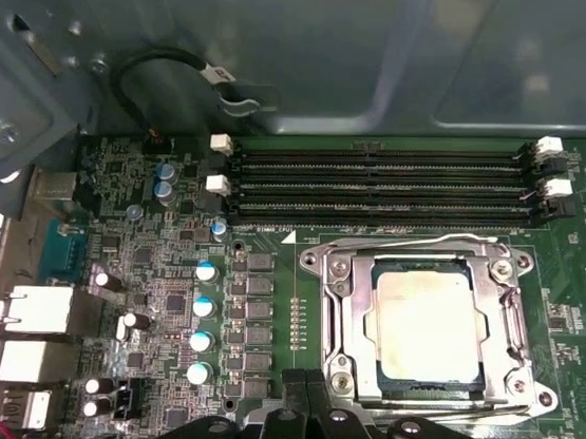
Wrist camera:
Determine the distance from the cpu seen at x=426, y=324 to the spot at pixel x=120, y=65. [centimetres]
15.4 centimetres.
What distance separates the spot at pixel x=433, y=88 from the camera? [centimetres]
17.6 centimetres.
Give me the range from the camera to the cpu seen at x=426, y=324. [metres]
0.170 metres.
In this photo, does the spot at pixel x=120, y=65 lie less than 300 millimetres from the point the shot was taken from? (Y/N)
Y.
